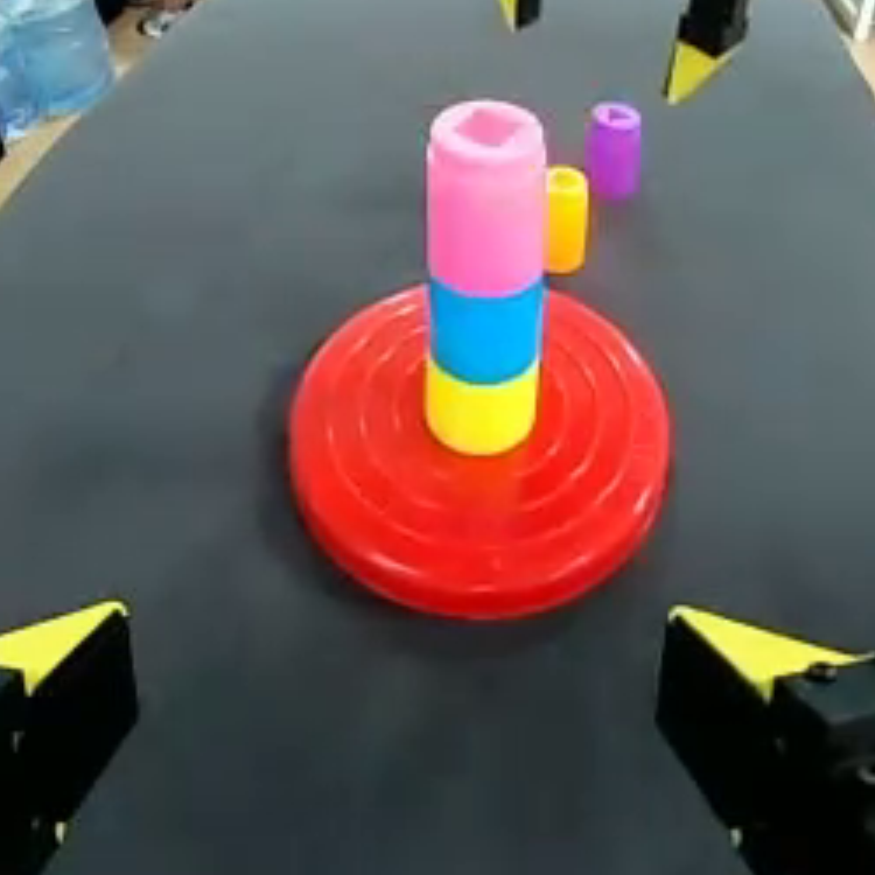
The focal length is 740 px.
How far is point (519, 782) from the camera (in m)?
0.23
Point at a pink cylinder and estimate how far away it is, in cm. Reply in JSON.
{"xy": [488, 148], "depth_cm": 20.8}
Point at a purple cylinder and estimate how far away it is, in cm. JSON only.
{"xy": [614, 131], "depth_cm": 41.3}
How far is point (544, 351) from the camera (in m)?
0.34
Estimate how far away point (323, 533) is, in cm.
29.4
